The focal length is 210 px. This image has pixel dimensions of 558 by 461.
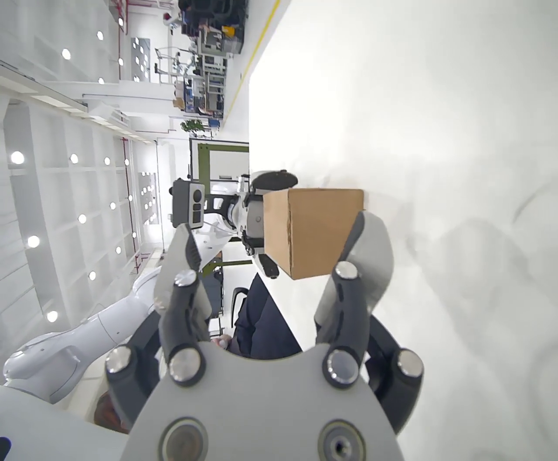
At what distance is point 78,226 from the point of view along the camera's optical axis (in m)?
4.545

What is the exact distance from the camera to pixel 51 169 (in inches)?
156.46

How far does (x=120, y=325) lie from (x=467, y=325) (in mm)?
605

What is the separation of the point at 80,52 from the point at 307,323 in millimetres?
6805

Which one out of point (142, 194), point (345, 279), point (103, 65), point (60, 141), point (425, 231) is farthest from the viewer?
point (142, 194)

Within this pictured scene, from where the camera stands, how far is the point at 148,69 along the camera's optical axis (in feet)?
17.167

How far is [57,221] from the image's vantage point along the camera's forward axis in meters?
4.115

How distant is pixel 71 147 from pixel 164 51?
3160 millimetres

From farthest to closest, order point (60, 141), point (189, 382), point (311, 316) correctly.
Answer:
1. point (60, 141)
2. point (311, 316)
3. point (189, 382)

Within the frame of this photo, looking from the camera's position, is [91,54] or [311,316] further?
[91,54]

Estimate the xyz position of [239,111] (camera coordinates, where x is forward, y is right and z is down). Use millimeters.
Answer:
(3708, -603, -1905)

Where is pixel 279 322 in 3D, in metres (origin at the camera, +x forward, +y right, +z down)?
(0.665, 0.021, 0.343)

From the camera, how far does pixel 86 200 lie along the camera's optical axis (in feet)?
16.242

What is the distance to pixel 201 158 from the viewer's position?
962 mm

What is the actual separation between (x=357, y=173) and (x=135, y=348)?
0.218m

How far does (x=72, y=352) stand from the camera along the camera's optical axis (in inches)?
15.70

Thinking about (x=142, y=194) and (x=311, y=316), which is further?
(x=142, y=194)

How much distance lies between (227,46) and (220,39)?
15.0 centimetres

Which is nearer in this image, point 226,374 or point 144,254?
point 226,374

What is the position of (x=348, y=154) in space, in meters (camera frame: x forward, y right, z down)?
(0.224, 0.083, -0.068)

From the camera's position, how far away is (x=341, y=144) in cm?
23.3

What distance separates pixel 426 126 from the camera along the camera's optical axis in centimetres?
13.9

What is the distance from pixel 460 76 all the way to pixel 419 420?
256 millimetres
